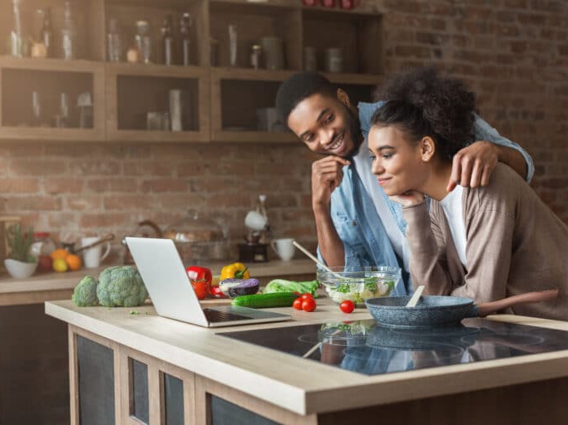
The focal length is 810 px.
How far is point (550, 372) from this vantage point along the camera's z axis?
1.47 m

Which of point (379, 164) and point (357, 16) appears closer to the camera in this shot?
point (379, 164)

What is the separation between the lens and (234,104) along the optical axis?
15.4ft

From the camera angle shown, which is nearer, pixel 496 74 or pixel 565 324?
pixel 565 324

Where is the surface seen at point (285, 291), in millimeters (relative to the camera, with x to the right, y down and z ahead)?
(5, 248, 2531)

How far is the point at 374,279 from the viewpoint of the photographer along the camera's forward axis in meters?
2.32

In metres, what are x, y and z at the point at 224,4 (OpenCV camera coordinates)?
(-0.34, -1.18, 4.60)

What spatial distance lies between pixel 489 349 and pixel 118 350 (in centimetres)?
108

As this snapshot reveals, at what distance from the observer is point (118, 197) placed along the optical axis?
15.1 ft

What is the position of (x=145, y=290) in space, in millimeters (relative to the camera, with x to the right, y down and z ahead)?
(-428, 242, 2504)

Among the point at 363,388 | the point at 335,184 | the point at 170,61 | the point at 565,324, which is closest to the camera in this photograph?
the point at 363,388

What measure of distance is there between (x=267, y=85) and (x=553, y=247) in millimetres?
2881

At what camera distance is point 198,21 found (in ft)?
14.8

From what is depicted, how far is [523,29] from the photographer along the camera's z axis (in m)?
5.72

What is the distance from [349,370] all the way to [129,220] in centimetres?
340

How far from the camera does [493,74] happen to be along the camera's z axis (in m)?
5.60

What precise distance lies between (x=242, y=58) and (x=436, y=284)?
113 inches

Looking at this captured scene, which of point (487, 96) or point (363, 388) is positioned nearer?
point (363, 388)

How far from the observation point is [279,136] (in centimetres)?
461

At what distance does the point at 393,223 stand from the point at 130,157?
2.08 meters

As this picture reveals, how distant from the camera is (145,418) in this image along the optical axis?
2094 mm

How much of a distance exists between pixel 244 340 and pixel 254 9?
131 inches

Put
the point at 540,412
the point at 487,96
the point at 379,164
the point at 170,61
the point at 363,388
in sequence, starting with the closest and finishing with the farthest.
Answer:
the point at 363,388
the point at 540,412
the point at 379,164
the point at 170,61
the point at 487,96
